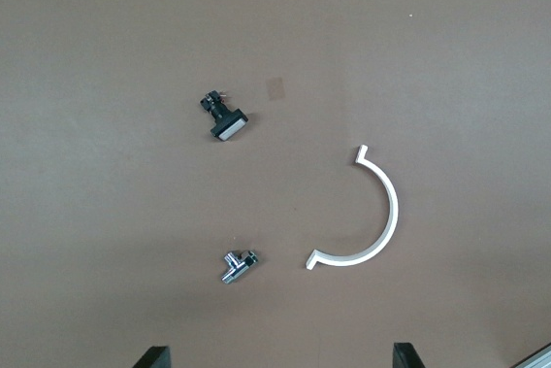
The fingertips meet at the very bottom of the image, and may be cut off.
Operator: In the photo, does the white C-shaped strip appear to the left of the hand? Return a boolean.
Robot: false
Operator: How far forward of the tool tip is the white C-shaped strip, along the tool axis?
Robot: It's 0.387 m.
